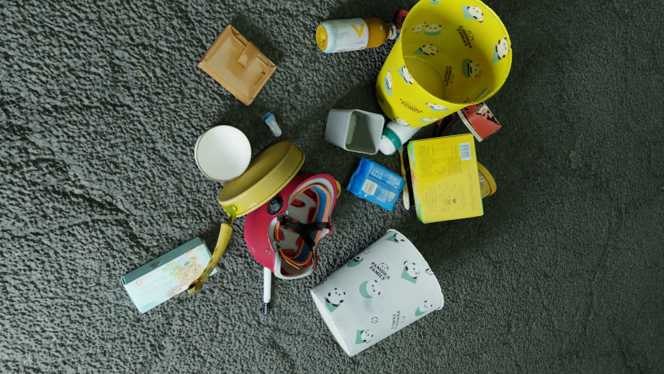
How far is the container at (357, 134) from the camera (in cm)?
108.2
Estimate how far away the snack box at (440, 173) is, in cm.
120.7
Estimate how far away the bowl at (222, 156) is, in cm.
97.5
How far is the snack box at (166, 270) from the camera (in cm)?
98.7
